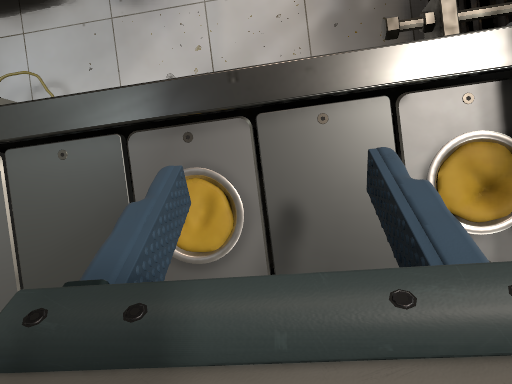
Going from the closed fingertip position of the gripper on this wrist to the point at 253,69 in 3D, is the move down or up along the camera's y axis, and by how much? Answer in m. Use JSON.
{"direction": "up", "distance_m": 0.071}

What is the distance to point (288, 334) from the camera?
6.4cm

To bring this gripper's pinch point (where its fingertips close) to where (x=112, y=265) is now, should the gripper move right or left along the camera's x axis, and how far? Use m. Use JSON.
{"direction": "left", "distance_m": 0.049}

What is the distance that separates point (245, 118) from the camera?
0.822ft

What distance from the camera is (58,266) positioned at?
0.266 m

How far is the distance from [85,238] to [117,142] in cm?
7.1

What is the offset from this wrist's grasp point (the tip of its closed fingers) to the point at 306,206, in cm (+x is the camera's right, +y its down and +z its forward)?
(2.5, 1.6, 8.4)

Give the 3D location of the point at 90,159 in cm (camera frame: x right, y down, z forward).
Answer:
(-11.5, -2.3, 26.1)

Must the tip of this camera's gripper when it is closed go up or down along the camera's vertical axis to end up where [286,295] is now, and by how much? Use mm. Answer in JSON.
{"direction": "down", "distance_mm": 26}

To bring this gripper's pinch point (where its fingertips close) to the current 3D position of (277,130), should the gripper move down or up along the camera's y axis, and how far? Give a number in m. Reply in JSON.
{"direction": "up", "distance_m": 0.034}

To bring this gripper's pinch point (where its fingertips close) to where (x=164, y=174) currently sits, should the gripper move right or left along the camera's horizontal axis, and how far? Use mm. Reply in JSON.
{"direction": "left", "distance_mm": 46}

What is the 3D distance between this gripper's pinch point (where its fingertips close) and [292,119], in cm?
9.4

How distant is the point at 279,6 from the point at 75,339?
3.802ft

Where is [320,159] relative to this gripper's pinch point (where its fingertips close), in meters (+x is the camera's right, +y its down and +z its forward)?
(0.034, -0.015, 0.082)

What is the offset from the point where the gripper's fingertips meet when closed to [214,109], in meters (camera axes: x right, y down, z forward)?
(-0.035, -0.046, 0.077)

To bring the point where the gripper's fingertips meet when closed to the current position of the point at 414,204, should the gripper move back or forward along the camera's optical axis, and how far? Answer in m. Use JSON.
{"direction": "back", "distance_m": 0.049}

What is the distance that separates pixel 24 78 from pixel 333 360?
4.509 feet

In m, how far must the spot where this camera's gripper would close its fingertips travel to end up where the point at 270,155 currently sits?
0.087

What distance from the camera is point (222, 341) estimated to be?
0.213ft

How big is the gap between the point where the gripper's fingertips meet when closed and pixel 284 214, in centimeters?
8.9
